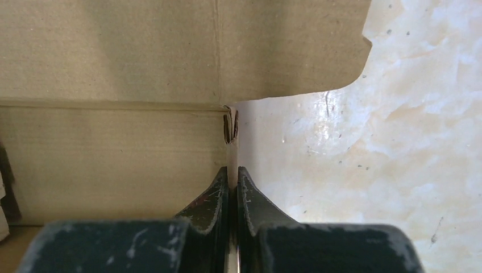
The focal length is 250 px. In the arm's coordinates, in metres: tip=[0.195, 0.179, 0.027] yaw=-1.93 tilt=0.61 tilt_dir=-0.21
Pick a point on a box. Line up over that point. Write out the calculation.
Box: pixel (124, 70)
Where the gripper would land: (237, 163)
Gap right in the image ≈ -0.060 m
Gap up in the image ≈ 0.058 m
Image right, in the arm's axes = (cos(yaw), sin(yaw)) = (cos(-1.93), sin(-1.93)) = (-0.352, -0.936)
Image up, in the arm's axes = (-sin(yaw), cos(yaw)) = (0.936, -0.352)
Move = gap right * image right + gap up * image up = -0.060 * (-0.352, -0.936) + 0.058 * (0.936, -0.352) = (0.075, 0.036) m
New position = tip + move = (0.195, 0.179) + (0.075, 0.036) = (0.270, 0.215) m
Distance to move = sqrt(0.075^2 + 0.036^2) = 0.083 m
Lined up already (within 0.02 m)? 0.083 >= 0.02, so no
